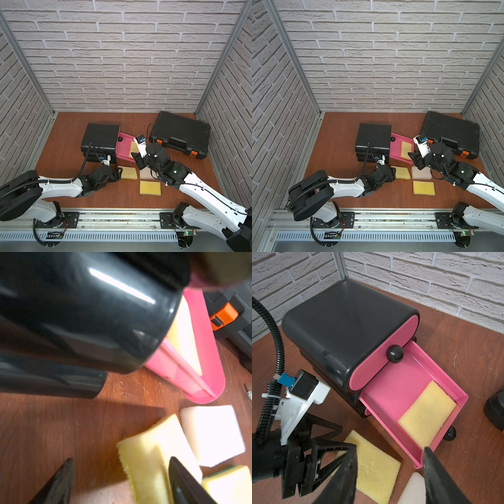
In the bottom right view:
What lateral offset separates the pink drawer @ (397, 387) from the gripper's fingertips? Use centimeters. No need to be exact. right: 1 cm
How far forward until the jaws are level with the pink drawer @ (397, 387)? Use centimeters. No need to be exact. 21 cm
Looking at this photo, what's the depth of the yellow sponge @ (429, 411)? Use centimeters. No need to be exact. 29 cm
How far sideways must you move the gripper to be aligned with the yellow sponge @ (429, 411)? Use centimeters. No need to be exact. right: 8 cm
